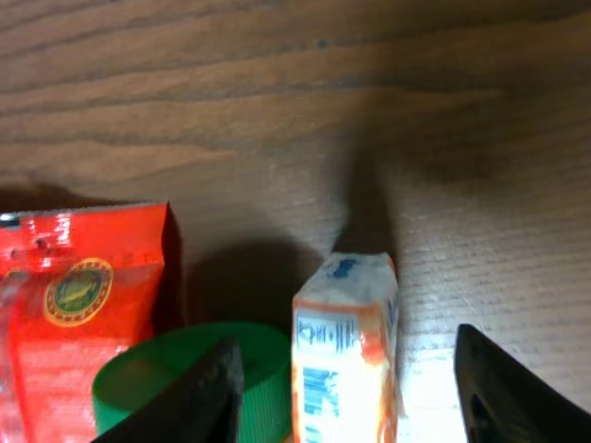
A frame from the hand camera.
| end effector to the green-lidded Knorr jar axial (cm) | 2.3 |
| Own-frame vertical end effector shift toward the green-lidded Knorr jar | down |
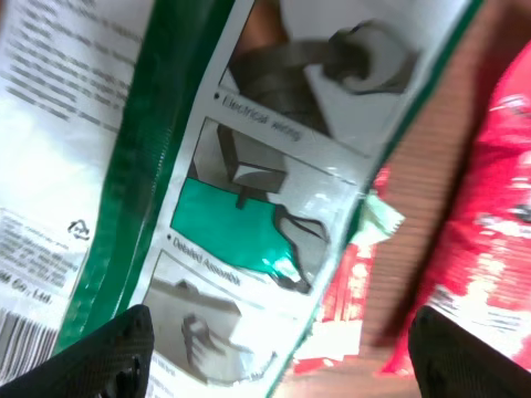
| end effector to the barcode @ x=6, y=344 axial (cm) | 2.7 |
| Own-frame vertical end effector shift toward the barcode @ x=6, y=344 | down |
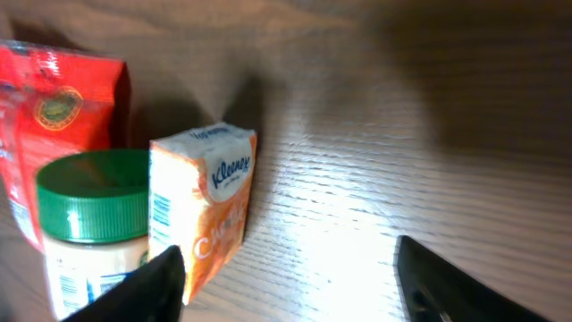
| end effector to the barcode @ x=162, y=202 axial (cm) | 2.8 |
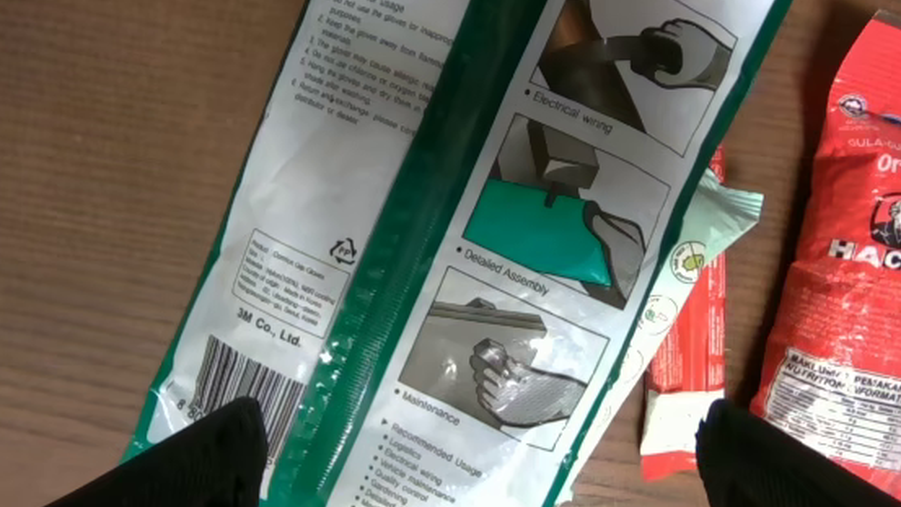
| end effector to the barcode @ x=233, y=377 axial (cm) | 5.5 |
